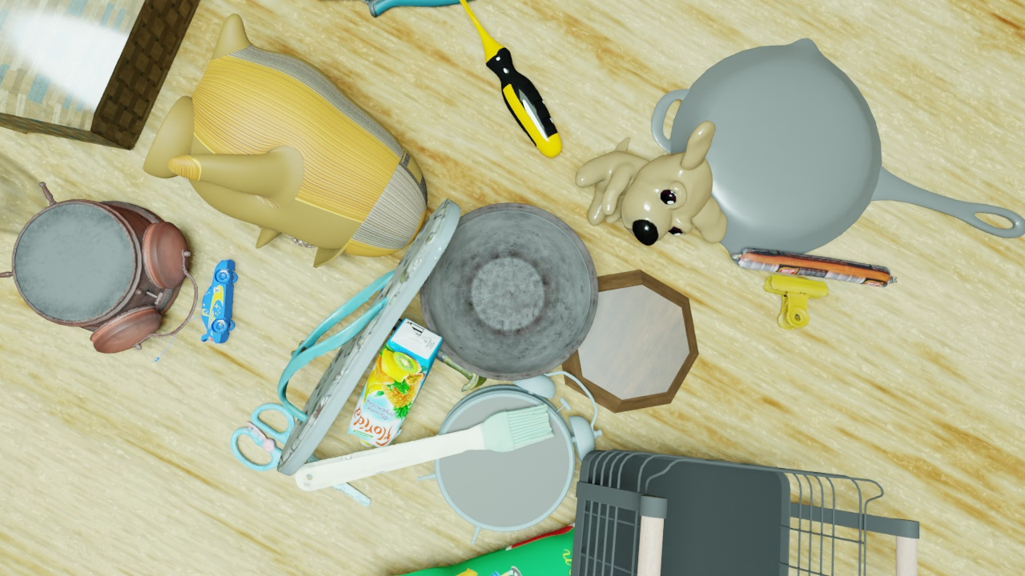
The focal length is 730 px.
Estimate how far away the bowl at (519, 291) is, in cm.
62.9
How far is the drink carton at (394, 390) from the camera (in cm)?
60.9
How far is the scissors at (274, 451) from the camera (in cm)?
65.2
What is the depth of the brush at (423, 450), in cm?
60.8
